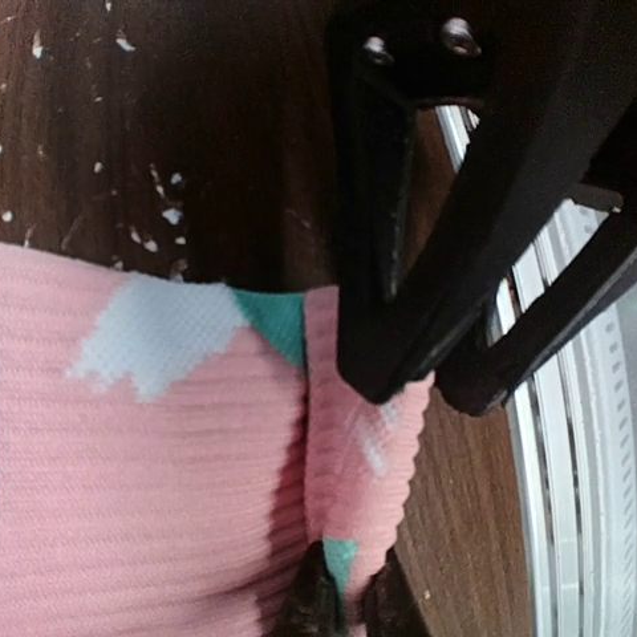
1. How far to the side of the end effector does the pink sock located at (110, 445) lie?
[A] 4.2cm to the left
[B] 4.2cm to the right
A
